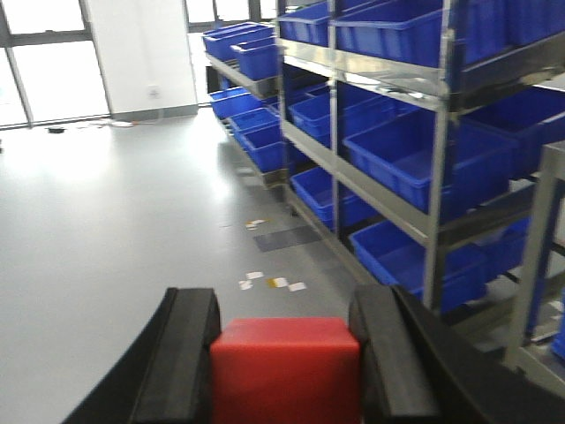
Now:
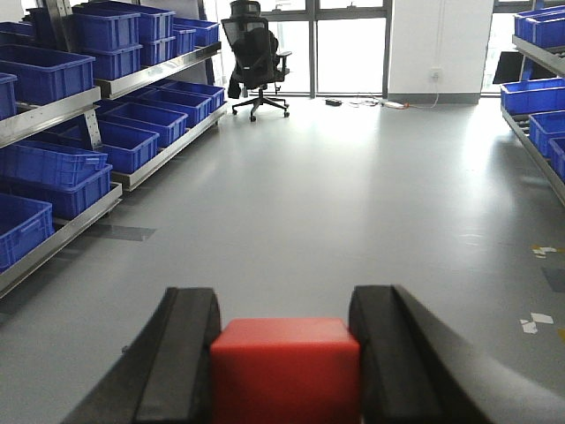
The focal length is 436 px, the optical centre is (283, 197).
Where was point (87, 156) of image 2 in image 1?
out of view
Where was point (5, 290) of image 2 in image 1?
out of view
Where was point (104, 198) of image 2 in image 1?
out of view
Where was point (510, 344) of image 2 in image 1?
hidden
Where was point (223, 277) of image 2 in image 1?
[126, 287]
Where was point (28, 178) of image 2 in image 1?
out of view
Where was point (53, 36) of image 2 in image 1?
out of view
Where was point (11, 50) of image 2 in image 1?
out of view
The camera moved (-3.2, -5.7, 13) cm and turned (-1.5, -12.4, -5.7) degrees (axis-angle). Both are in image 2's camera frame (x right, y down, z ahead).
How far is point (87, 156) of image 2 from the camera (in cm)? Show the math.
Match in image 1: out of view, so can't triangulate
Estimated depth: about 204.2 cm
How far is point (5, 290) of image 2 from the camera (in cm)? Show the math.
Match in image 1: out of view, so can't triangulate
Estimated depth: about 166.2 cm
